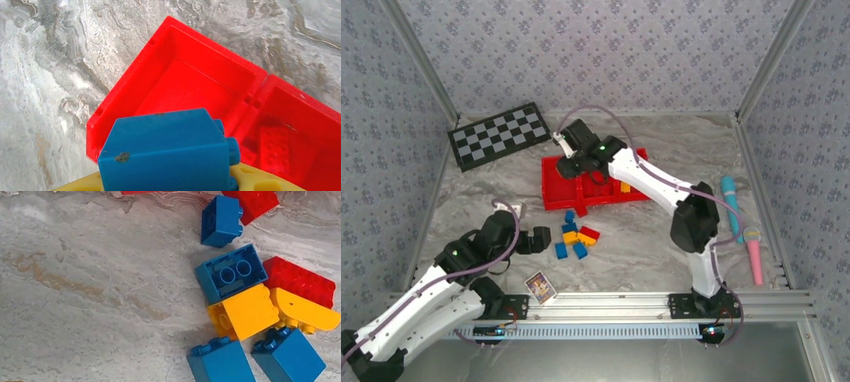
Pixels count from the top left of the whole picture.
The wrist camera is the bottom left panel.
Input: How long is the orange-yellow brick located at (248,312) please (mm)? Tell me briefly.
Output: Approximately 48 mm.
Input: width check, the orange-yellow brick located at (248,312) vs 10 mm: is it wider
(yes/no)
Output: yes
Input: What's the z-distance of the orange-yellow brick located at (248,312) from the camera (mm)? Tell me briefly.
Output: Around 228 mm.
